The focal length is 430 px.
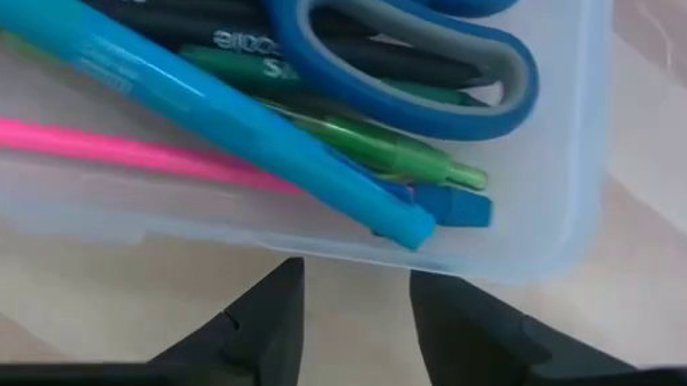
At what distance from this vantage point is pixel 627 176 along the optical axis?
146 millimetres

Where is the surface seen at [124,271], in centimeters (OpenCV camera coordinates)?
(-6.0, 2.2, 11.5)

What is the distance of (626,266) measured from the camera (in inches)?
5.57

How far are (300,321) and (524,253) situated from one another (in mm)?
79

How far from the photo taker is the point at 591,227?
141 millimetres

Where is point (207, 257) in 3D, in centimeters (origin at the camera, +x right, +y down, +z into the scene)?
(-3.8, 1.8, 11.9)

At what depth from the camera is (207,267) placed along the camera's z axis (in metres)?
0.119

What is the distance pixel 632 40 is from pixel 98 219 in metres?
0.180

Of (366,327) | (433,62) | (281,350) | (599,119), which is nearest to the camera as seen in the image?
(281,350)

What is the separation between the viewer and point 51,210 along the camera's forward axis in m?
0.114

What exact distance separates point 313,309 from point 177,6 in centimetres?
8.4

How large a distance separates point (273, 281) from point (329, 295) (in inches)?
1.51

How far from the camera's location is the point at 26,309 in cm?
10.9

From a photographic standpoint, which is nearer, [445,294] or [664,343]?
[445,294]

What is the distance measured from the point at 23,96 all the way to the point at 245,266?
0.078 m

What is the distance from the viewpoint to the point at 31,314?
109 millimetres

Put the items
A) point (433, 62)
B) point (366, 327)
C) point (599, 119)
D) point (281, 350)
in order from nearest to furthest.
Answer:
point (281, 350) < point (433, 62) < point (366, 327) < point (599, 119)

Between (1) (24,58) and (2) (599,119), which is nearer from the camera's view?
(1) (24,58)

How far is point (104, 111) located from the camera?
119 mm

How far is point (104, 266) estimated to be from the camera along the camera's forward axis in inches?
4.49

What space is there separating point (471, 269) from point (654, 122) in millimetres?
83

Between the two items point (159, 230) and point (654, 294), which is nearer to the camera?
point (159, 230)

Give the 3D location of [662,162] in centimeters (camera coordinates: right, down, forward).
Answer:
(10.5, -1.0, 14.9)
